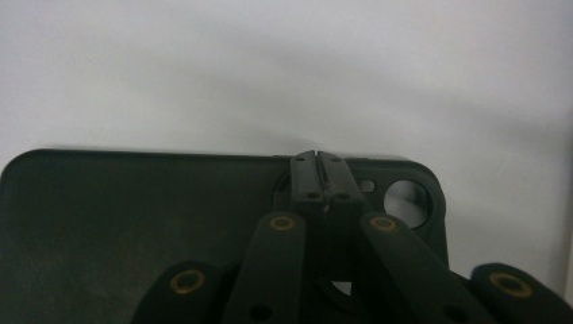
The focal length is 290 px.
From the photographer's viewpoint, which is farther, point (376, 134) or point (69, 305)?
point (376, 134)

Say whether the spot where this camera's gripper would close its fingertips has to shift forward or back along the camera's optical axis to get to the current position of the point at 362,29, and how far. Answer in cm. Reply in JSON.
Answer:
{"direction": "forward", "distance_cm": 2.3}

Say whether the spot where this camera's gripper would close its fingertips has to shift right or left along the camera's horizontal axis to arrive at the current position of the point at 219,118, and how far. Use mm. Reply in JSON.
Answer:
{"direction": "left", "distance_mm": 36}

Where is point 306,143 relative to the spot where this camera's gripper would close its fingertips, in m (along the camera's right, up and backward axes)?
(-0.001, 0.014, -0.008)

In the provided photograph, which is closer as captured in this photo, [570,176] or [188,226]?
[188,226]

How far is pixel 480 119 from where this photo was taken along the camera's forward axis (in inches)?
5.00

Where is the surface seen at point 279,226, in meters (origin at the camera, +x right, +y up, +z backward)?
(-0.002, -0.016, -0.072)

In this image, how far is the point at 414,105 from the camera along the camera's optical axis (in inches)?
5.00

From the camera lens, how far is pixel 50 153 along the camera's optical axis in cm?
10.6

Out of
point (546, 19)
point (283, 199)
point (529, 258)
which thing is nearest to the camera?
point (283, 199)

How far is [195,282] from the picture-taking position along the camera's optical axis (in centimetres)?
5.7

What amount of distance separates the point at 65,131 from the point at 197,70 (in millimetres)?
58

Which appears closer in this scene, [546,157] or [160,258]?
[160,258]

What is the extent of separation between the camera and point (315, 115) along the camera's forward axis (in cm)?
12.4

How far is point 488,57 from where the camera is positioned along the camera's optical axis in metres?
0.135

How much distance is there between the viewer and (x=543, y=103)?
0.427 feet

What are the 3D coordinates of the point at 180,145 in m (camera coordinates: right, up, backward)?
(-0.042, 0.006, -0.118)

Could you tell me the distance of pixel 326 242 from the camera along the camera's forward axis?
0.077 m

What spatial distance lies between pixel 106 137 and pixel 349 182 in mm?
98

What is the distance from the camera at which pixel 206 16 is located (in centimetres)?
13.3

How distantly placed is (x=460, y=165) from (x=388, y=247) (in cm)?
7.8

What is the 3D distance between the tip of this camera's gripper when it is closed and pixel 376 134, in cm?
3.6

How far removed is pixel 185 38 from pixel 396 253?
12.1cm

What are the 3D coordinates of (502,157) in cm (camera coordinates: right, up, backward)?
(9.1, 0.2, -12.3)

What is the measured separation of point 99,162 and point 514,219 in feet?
0.528

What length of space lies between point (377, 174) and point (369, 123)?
39mm

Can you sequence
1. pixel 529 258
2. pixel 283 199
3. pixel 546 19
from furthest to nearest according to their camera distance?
1. pixel 546 19
2. pixel 529 258
3. pixel 283 199
